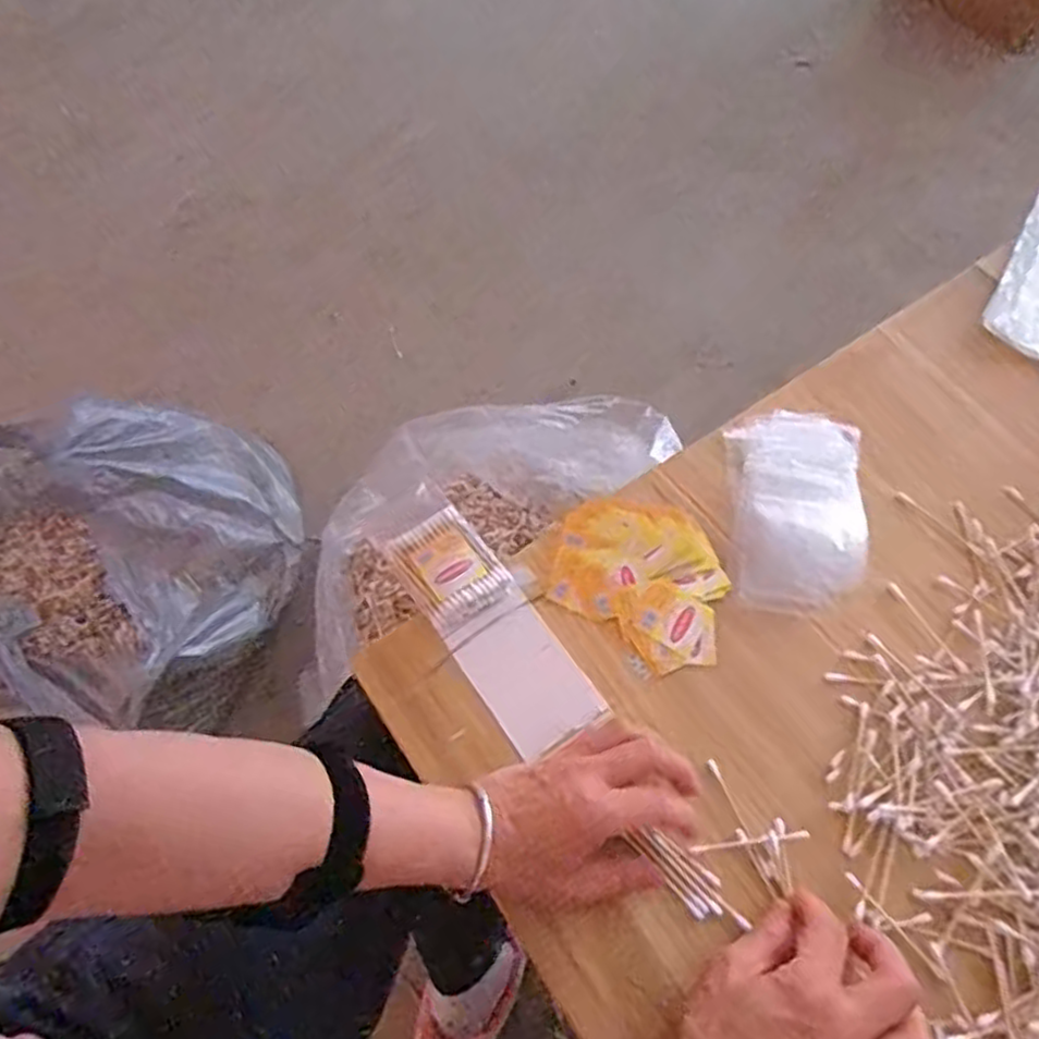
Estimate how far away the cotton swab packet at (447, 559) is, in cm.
49.8
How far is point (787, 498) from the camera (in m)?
0.52
